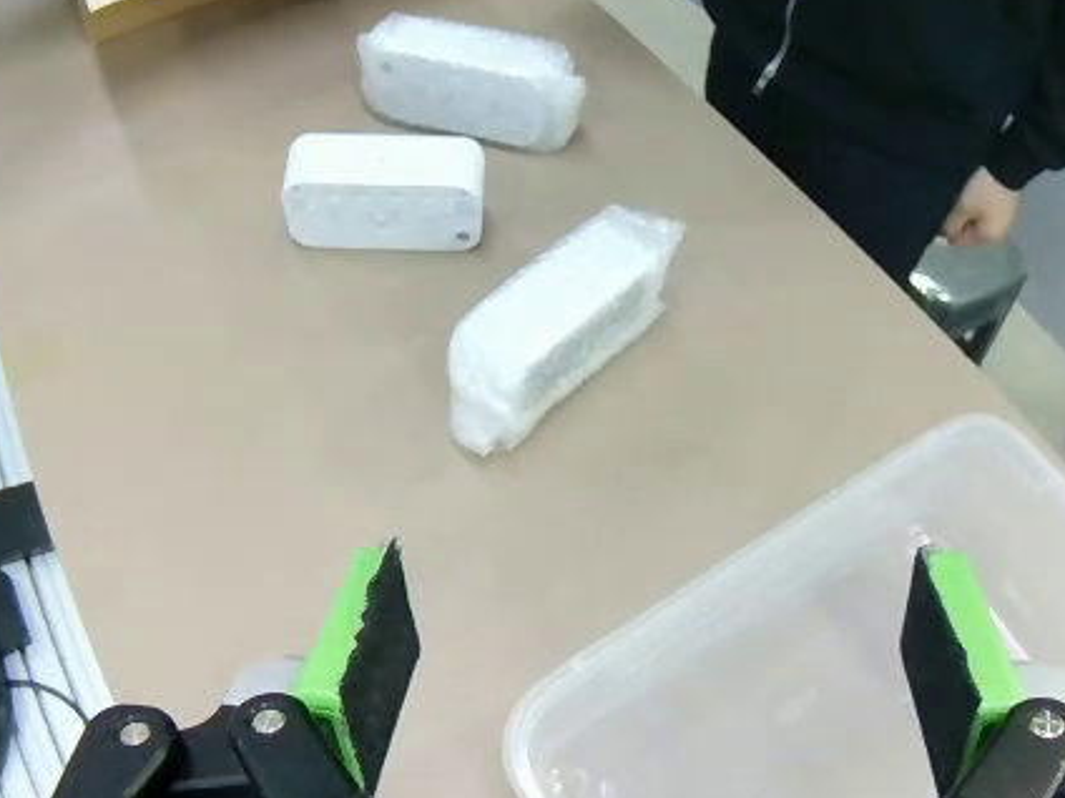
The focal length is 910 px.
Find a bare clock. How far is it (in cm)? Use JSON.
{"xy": [383, 186], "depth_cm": 57.7}
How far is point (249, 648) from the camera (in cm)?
45.3
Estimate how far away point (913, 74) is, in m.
0.712
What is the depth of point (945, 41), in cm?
67.9
